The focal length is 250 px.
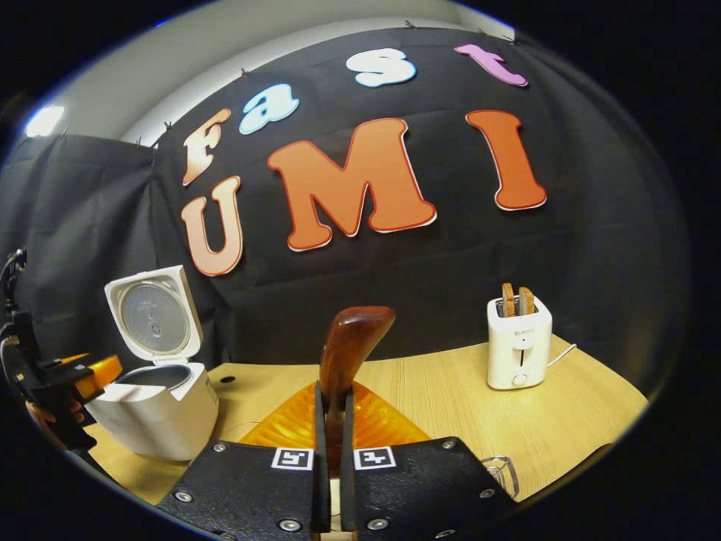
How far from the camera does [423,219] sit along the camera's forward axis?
52.2 cm

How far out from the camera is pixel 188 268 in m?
0.687

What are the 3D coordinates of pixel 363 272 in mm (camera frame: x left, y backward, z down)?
(-7, -580, 5)

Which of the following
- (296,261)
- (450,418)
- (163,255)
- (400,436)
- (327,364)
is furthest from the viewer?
(163,255)

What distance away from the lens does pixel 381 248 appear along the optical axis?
0.558 meters

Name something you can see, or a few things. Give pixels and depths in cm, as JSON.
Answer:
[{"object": "spoon", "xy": [349, 352], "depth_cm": 10.6}]

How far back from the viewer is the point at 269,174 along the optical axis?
0.577 meters

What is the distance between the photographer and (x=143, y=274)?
36.2 cm

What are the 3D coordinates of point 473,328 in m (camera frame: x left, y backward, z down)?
(-0.299, -0.563, 0.167)

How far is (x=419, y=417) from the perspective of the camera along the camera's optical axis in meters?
0.349

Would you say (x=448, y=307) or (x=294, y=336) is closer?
(x=448, y=307)

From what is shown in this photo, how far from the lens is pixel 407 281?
56.5 cm

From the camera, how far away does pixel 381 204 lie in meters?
0.533

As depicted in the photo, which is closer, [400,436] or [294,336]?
[400,436]

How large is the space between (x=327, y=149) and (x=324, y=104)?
0.587 ft

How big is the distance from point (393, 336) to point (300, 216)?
42.3 centimetres

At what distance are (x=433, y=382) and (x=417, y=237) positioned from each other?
0.369 metres

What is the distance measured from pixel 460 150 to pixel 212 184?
2.358 ft
